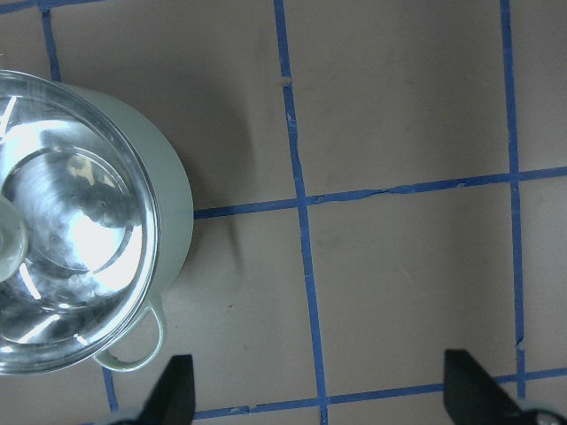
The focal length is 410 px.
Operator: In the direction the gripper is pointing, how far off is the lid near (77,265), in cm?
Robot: 24.9 cm
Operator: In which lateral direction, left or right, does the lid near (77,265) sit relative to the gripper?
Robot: Left
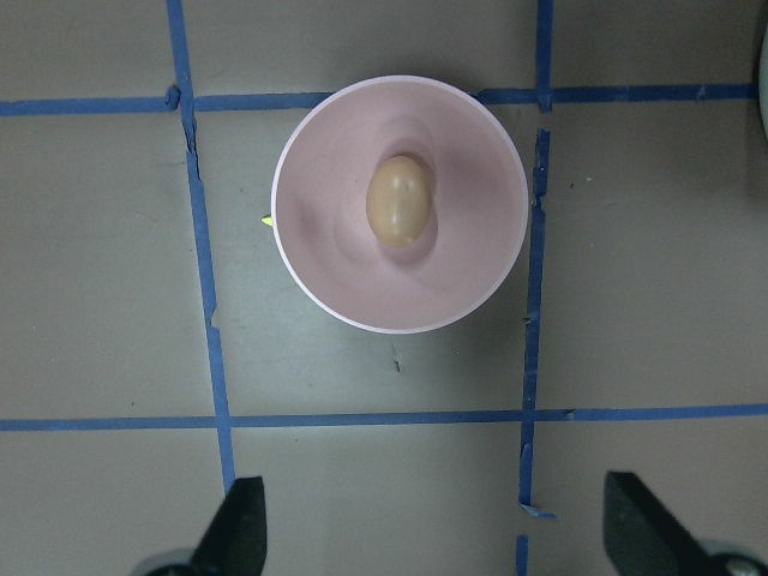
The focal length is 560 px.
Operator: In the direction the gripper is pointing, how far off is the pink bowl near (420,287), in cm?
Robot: 22.4 cm
